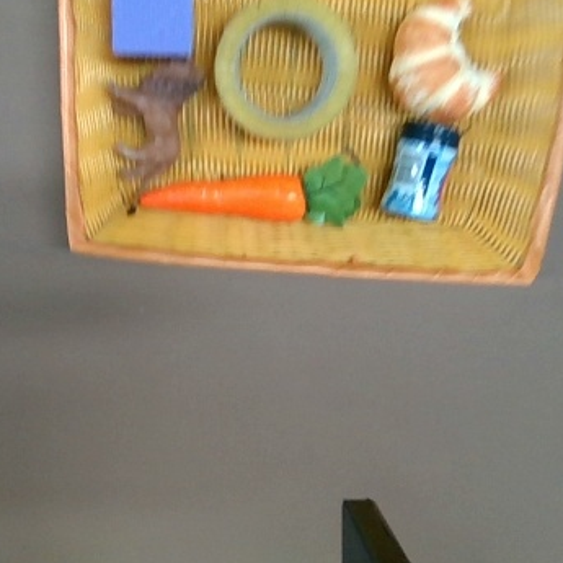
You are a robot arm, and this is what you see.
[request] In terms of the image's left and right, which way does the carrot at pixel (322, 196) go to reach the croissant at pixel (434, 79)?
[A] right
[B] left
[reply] [A] right
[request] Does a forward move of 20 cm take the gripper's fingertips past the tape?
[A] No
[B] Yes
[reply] [A] No
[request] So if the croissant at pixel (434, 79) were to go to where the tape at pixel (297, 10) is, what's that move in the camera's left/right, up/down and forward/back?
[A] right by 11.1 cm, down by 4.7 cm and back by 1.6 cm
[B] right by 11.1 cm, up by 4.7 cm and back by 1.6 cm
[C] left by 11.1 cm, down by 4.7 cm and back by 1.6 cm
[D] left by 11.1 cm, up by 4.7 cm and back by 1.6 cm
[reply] [D] left by 11.1 cm, up by 4.7 cm and back by 1.6 cm
